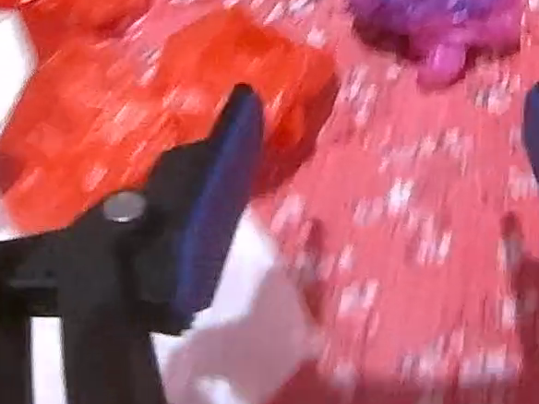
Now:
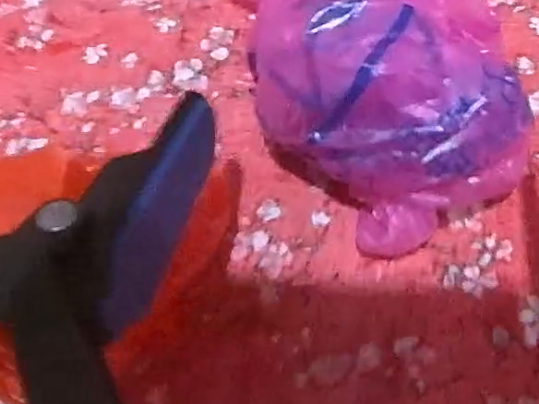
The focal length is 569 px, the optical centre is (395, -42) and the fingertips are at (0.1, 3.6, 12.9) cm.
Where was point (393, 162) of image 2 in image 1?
[432, 6]
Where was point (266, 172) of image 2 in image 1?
[356, 48]
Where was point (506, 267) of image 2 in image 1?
[516, 97]
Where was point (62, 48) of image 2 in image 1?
[208, 0]
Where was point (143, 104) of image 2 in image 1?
[271, 23]
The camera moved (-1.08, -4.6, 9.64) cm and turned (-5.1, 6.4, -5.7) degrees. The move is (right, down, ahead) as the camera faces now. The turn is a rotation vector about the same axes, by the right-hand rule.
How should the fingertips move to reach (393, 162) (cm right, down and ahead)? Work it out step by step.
Match in image 1: (432, 6)
Lens distortion: small
Without the rotation = (432, 6) rotated by (5.1, -6.4, 5.7) degrees = (366, -44)
Shift in y = -44 - 162 = -206 px
Pixels from centre = -44 - (-42) = -2 px
Depth = (focal length × move down - pixels from centre × move ahead) / shift = (569 × (-4.6) - (-2) × 9.64) / (-206) = (-2617.4 - (-19.28)) / (-206) = -2598.12 / (-206) = 12.6 cm
Right of the camera ≈ -0.1 cm
Down from the camera ≈ 4.7 cm
From the fingertips = (right, down, depth) - fingertips = (-0.1, 4.7, 12.6) - (0.1, 3.6, 12.9) = (-0.2, 1.1, -0.3) cm
Between the fingers? yes
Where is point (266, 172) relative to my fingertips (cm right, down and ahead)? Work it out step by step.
Match in image 1: (356, 48)
Lens distortion: too large to triangulate
Depth by eye ≈ 15.1 cm
Right of the camera ≈ -3.7 cm
Down from the camera ≈ 6.1 cm
From the fingertips = (right, down, depth) - fingertips = (-3.7, 6.1, 15.1) - (0.1, 3.6, 12.9) = (-3.8, 2.5, 2.2) cm
Between the fingers? no
